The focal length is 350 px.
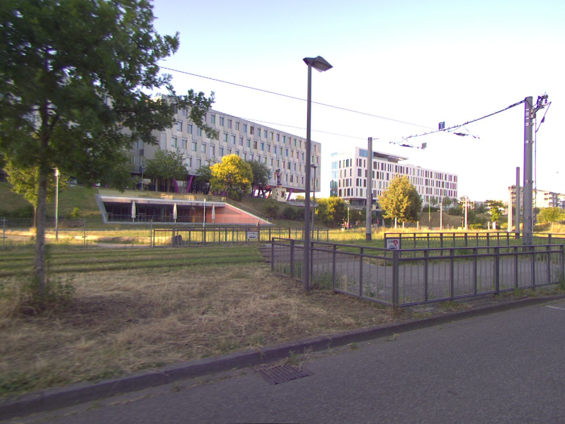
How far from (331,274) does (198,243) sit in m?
10.5

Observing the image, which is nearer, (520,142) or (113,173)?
(113,173)

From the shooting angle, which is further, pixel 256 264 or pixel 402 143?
pixel 402 143

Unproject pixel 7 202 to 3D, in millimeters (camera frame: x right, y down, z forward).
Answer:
(-35940, -1191, 44045)

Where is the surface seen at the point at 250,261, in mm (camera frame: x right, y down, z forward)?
(-928, 1351, 9794)

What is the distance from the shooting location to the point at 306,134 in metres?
6.92

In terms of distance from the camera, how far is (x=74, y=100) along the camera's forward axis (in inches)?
148

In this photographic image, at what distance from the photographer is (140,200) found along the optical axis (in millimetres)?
58461

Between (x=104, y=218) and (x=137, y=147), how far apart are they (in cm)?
3507

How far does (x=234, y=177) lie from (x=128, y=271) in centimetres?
6062

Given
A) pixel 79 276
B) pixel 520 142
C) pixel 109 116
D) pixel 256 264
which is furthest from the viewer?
pixel 520 142

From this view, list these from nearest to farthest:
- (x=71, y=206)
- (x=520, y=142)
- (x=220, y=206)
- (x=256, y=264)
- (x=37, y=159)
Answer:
1. (x=37, y=159)
2. (x=256, y=264)
3. (x=520, y=142)
4. (x=71, y=206)
5. (x=220, y=206)

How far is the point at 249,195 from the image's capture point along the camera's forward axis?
76030mm

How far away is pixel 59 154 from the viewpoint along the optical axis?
4921 millimetres

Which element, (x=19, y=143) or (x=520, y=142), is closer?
(x=19, y=143)

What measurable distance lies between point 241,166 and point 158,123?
65.4 metres

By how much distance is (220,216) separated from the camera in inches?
2692

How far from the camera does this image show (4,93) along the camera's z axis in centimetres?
410

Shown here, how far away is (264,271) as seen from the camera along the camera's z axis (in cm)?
819

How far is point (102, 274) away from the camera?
739 cm

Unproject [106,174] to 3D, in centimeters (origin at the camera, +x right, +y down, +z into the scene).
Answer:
(-294, -60, 570)

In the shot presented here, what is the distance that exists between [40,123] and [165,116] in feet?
5.61

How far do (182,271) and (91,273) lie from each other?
1.95 metres
